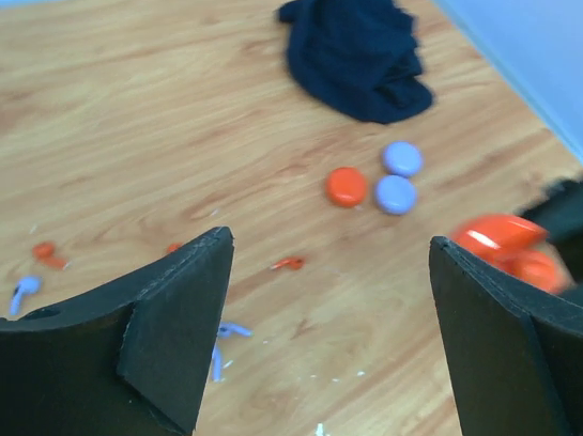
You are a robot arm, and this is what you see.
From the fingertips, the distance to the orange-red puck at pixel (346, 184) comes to 13.0 in.
